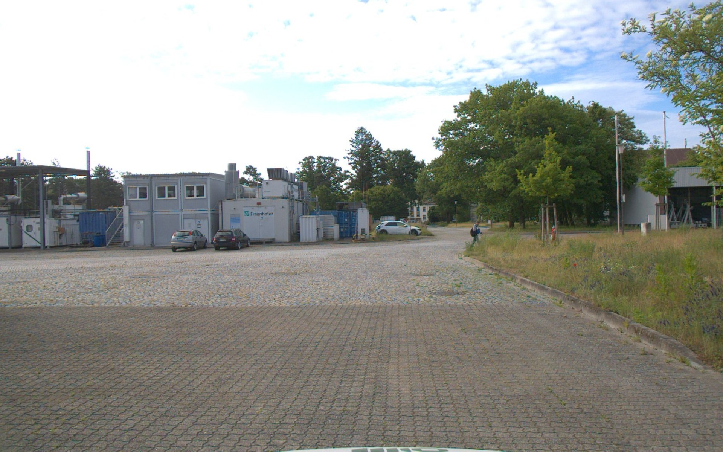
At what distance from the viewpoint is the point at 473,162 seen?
7134 cm

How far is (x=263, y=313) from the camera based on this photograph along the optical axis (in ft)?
34.0

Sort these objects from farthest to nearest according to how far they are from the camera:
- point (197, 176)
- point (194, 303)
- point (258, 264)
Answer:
point (197, 176)
point (258, 264)
point (194, 303)

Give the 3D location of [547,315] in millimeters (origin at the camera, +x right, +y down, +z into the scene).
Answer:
(2836, 1393, 9570)

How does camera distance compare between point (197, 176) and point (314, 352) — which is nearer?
point (314, 352)

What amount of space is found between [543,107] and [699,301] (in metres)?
58.4

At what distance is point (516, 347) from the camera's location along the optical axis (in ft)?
23.8

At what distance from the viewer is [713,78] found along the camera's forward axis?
8.10 meters

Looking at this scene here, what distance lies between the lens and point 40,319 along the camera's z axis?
1011 centimetres

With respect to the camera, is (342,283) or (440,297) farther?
(342,283)

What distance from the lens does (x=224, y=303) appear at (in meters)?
11.9

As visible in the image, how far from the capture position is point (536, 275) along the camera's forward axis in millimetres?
14748

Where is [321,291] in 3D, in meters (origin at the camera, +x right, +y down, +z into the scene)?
(-1.05, 1.49, 13.77)

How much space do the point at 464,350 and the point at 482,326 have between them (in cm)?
165

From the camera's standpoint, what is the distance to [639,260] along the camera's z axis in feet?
37.8

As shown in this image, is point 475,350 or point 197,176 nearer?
point 475,350

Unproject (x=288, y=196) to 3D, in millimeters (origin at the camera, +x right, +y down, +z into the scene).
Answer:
(-6665, -2074, 51080)

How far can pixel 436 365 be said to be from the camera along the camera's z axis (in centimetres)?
651

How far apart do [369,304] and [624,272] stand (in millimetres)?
4477

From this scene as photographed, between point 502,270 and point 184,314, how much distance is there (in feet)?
34.4

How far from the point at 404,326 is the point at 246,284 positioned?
7947mm

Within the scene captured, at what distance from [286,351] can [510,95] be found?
6872 centimetres

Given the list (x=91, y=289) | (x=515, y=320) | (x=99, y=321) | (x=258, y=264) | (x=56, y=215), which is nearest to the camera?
(x=515, y=320)
